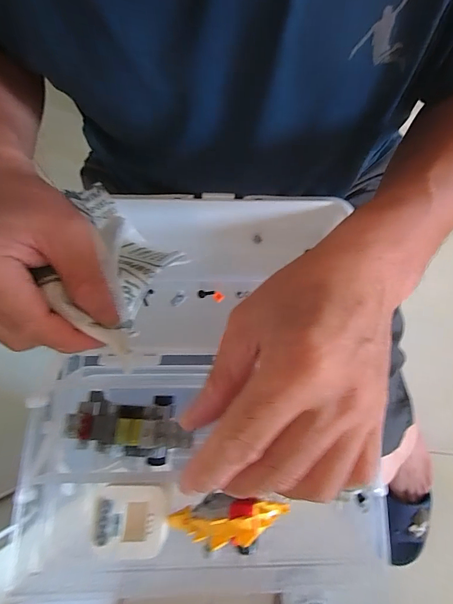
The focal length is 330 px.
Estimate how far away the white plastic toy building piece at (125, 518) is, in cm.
20.6
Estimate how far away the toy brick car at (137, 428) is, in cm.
22.4
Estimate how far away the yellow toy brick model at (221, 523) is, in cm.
20.6
